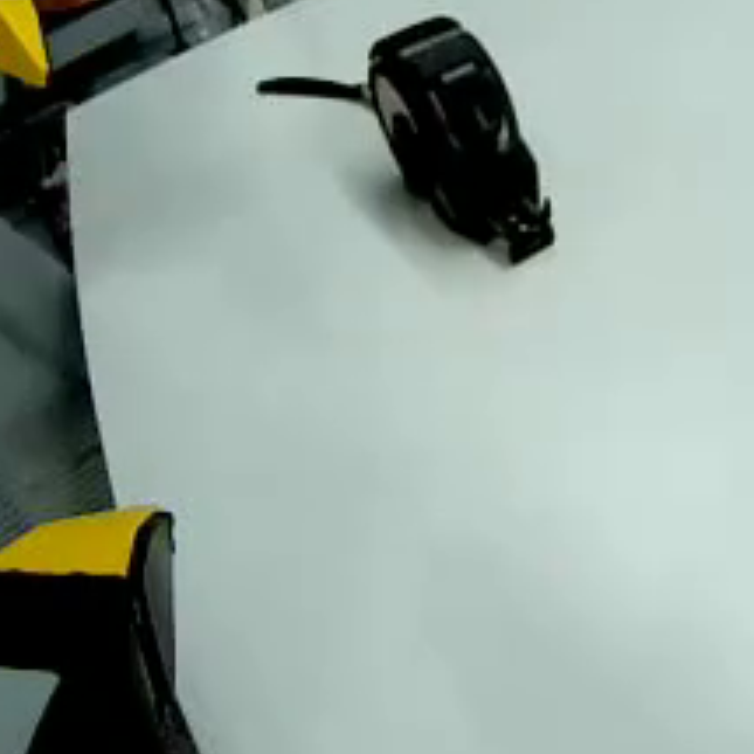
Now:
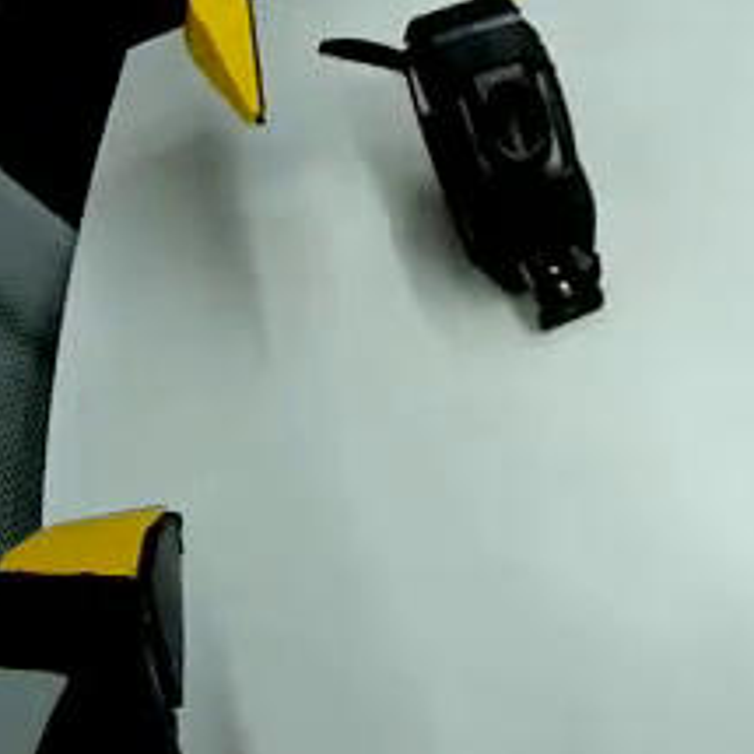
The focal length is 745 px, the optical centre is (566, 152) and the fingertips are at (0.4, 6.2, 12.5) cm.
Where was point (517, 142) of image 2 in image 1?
[481, 121]
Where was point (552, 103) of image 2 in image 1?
[499, 91]
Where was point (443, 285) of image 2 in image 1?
[423, 246]
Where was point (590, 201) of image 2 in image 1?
[533, 164]
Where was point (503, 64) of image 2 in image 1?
[460, 64]
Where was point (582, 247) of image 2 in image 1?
[531, 198]
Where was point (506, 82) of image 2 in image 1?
[465, 77]
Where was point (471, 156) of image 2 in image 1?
[443, 137]
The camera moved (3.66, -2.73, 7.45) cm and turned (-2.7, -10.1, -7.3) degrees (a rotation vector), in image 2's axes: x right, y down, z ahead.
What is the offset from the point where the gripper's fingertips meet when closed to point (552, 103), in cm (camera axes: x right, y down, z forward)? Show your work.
Match in image 1: (499, 91)
Lens distortion: small
Corrected for the turn = (499, 91) rotated by (2.7, 10.1, 7.3) degrees = (641, 56)
Disparity in x = 641 - 552 = 89 px
Pixels from centre = 641 - 566 = 75 px
Depth = (focal length * move right - pixels from centre * move ahead) / disparity = (745 * 3.66 - 75 * 7.45) / 89 = (2726.7 - 558.75) / 89 = 2167.95 / 89 = 24.4 cm
Right of the camera = (x - centre x) * depth / focal length = (552 - 566) * 24.4 / 745 = -0.5 cm
Down from the camera = (y - centre y) * depth / focal length = (103 - 152) * 24.4 / 745 = -1.6 cm
Offset = (right, down, depth) - fingertips = (-0.5, -1.6, 24.4) - (0.4, 6.2, 12.5) = (-0.9, -7.8, 11.9) cm
Is that point where the fingertips would close? no
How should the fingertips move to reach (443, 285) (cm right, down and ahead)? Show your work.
Match in image 1: (423, 246)
Lens distortion: small
Corrected for the turn = (423, 246) rotated by (2.7, 10.1, 7.3) degrees = (548, 199)
Disparity in x = 548 - 443 = 105 px
Pixels from centre = 548 - 566 = -18 px
Depth = (focal length * move right - pixels from centre * move ahead) / disparity = (745 * 3.66 - (-18) * 7.45) / 105 = (2726.7 - (-134.1)) / 105 = 2860.8 / 105 = 27.2 cm
Right of the camera ≈ -4.6 cm
Down from the camera ≈ 5.0 cm
Offset = (right, down, depth) - fingertips = (-4.6, 5.0, 27.2) - (0.4, 6.2, 12.5) = (-5.0, -1.2, 14.7) cm
Is that point where the fingertips would close? no
